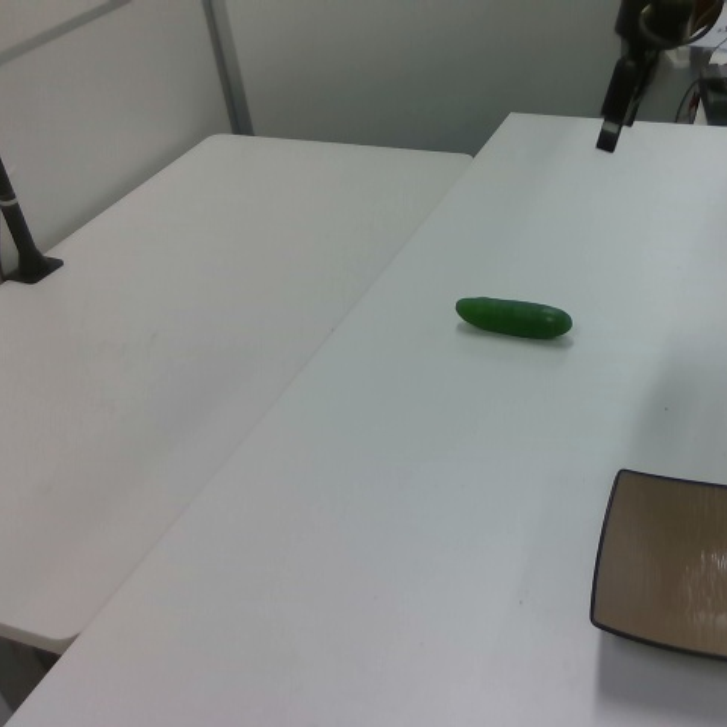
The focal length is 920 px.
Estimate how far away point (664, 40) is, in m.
0.98
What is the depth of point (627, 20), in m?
0.98
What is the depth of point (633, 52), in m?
0.99
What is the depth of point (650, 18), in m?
0.96
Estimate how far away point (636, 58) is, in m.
0.99
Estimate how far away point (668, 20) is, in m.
0.96
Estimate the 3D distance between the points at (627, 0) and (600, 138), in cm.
14.5
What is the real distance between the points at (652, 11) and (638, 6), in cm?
2.0
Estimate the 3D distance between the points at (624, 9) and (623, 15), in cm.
0.6
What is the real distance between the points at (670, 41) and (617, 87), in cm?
7.4
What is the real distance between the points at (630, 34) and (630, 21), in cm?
1.2
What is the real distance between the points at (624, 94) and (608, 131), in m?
0.05
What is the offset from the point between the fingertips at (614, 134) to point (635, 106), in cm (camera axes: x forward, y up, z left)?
1.8, 3.7, -2.8
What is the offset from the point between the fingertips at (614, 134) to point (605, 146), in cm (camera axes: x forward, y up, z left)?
-4.6, -2.5, 1.8
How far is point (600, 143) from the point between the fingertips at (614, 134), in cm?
5.6
